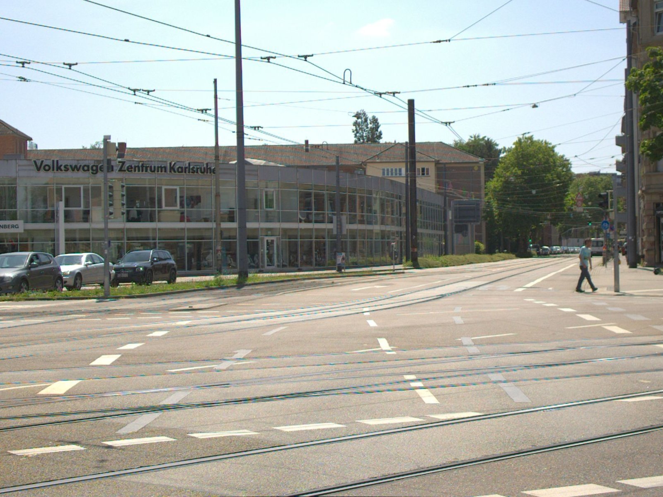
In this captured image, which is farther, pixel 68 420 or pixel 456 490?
pixel 68 420

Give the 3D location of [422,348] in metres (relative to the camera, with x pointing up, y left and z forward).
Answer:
(-1.38, -1.27, 19.84)

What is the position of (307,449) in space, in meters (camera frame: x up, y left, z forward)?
(-1.41, 0.17, 10.04)

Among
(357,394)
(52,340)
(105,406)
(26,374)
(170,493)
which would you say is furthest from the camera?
(52,340)

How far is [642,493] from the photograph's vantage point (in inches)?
321

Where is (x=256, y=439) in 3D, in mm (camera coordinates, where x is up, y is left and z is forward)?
(-1394, 553, 10407)

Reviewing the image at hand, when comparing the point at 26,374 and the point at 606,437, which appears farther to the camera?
the point at 26,374

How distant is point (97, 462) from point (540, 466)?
2892 mm

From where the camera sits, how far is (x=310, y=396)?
1348cm

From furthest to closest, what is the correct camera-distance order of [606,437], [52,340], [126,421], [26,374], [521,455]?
[52,340] > [26,374] > [126,421] > [606,437] > [521,455]

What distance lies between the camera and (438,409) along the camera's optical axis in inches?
478

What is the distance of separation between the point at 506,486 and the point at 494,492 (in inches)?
13.8

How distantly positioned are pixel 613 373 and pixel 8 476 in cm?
836

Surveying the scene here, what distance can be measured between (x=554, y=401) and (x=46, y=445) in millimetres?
4786

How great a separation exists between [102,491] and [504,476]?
2.45 metres

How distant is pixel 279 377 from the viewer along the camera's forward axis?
1548 centimetres

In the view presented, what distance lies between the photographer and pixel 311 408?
12336mm

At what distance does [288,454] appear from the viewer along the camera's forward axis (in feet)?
32.3

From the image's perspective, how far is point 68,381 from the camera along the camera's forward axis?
15.2m

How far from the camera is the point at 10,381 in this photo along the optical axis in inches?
602

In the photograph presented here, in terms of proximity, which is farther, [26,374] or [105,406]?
[26,374]

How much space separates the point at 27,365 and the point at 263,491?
10.1 m

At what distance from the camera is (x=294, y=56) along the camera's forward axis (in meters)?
30.6
